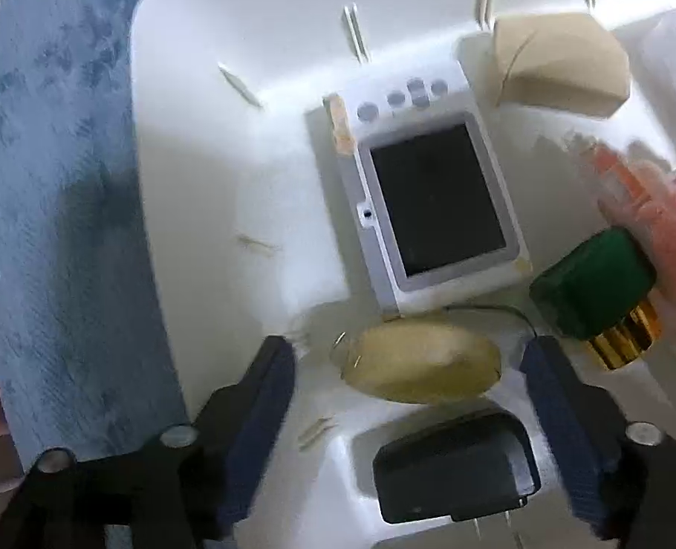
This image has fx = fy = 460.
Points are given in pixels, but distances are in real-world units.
Q1. Please compute the straight-line distance between the spot at pixel (x=79, y=15) and the spot at pixel (x=251, y=148). Reply in plain English.
A1. The spot at pixel (x=251, y=148) lies at a distance from the spot at pixel (x=79, y=15) of about 0.182 m.

Q2. Please tell me whether the spot at pixel (x=370, y=385) or the spot at pixel (x=166, y=82) is farther from the camera. Reply in plain English.
A2. When the spot at pixel (x=370, y=385) and the spot at pixel (x=166, y=82) are compared by camera distance, the farther is the spot at pixel (x=166, y=82).

Q3. Which is closest to the camera between the spot at pixel (x=251, y=148) and the spot at pixel (x=79, y=15)? Reply in plain English.
A3. Of the spot at pixel (x=251, y=148) and the spot at pixel (x=79, y=15), the one in front from the camera's view is the spot at pixel (x=251, y=148).

Q4. How far does the spot at pixel (x=496, y=192) sit from the spot at pixel (x=166, y=82)? Reply in plain English.
A4. Going straight from the spot at pixel (x=166, y=82) to the spot at pixel (x=496, y=192) covers 0.119 m.

